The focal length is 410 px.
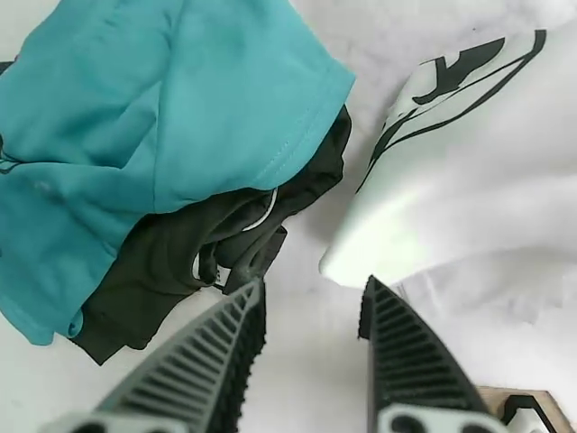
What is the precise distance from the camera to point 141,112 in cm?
18.9

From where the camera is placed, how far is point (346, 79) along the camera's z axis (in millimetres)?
214

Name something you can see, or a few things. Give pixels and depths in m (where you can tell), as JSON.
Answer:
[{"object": "teal shirt", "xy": [154, 117], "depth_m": 0.186}, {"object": "white shirt", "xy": [461, 163]}, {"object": "dark shirt", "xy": [206, 234], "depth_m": 0.222}]

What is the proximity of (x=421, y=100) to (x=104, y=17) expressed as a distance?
17.1cm

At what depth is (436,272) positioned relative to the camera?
9.68 inches

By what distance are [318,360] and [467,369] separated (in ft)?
0.30

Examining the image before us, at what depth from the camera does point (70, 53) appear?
20.0cm

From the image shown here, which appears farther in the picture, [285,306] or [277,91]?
[285,306]

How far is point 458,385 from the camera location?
84mm

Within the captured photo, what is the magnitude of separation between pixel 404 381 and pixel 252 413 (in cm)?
22.8

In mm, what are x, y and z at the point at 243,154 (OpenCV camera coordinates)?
(-21, -29, 188)

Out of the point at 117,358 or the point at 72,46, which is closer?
the point at 72,46

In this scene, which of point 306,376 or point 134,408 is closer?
point 134,408

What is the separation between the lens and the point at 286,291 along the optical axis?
0.27 m

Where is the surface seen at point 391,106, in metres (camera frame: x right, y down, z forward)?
(0.059, -0.064, 0.236)

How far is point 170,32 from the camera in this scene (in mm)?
196

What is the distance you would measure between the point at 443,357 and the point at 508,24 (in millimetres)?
203

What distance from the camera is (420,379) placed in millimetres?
87
